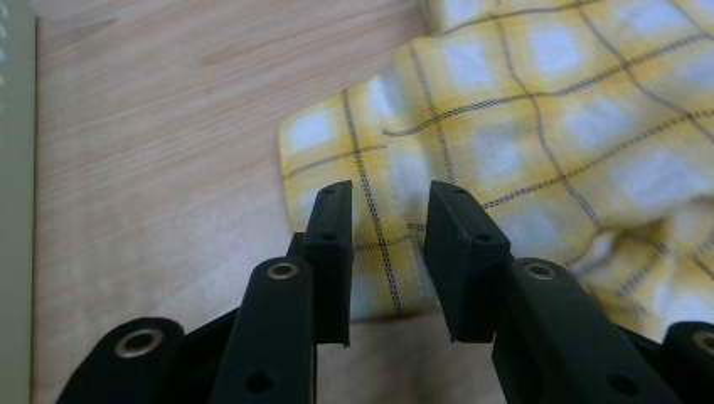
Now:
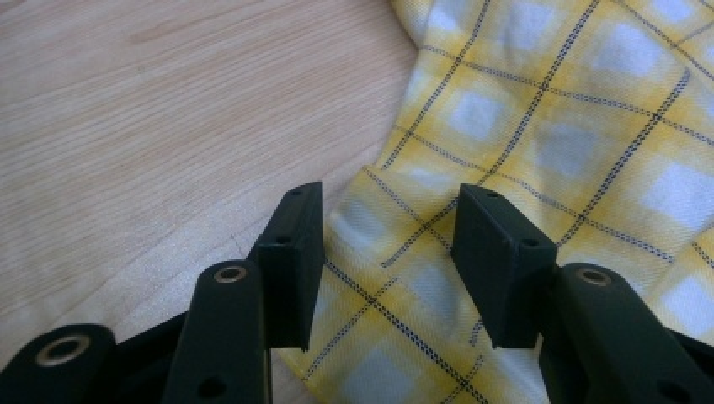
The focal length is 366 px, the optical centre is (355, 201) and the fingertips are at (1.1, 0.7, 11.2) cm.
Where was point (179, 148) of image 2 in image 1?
[235, 175]
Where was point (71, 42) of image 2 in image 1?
[150, 62]
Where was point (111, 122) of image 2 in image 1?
[177, 143]
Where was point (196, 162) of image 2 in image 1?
[250, 191]
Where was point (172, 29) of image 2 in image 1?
[241, 51]
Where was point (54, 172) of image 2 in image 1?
[122, 190]
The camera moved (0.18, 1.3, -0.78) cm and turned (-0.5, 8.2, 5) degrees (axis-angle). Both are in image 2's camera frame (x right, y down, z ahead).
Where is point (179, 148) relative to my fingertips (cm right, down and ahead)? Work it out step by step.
Match in image 1: (235, 175)
Lens distortion: small
With the camera's turn undone = (235, 175) rotated by (0.5, -8.2, -5) degrees = (172, 184)
Disparity in y = 184 − 148 = 36 px
Pixels from centre = 184 − 201 = -17 px
Depth = (focal length × move down − pixels from centre × move ahead) / disparity = (366 × 1.3 − (-17) × (-0.78)) / 36 = (475.8 − 13.26) / 36 = 462.54 / 36 = 12.8 cm
Right of the camera = (x − centre x) × depth / focal length = (179 − 355) × 12.8 / 366 = -6.2 cm
Down from the camera = (y − centre y) × depth / focal length = (148 − 201) × 12.8 / 366 = -1.9 cm
Offset = (right, down, depth) − fingertips = (-6.2, -1.9, 12.8) − (1.1, 0.7, 11.2) = (-7.3, -2.6, 1.6) cm
If I closed now, would that point be between the fingertips? no
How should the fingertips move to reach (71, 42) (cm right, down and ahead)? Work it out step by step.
Match in image 1: (150, 62)
Lens distortion: small
With the camera's turn undone = (150, 62) rotated by (0.5, -8.2, -5) degrees = (60, 67)
Disparity in y = 67 − 42 = 25 px
Pixels from centre = 67 − 201 = -134 px
Depth = (focal length × move down − pixels from centre × move ahead) / disparity = (366 × 1.3 − (-134) × (-0.78)) / 25 = (475.8 − 104.52) / 25 = 371.28 / 25 = 14.9 cm
Right of the camera = (x − centre x) × depth / focal length = (71 − 355) × 14.9 / 366 = -11.6 cm
Down from the camera = (y − centre y) × depth / focal length = (42 − 201) × 14.9 / 366 = -6.5 cm
Offset = (right, down, depth) − fingertips = (-11.6, -6.5, 14.9) − (1.1, 0.7, 11.2) = (-12.7, -7.2, 3.7) cm
If I closed now, would that point be between the fingertips? no
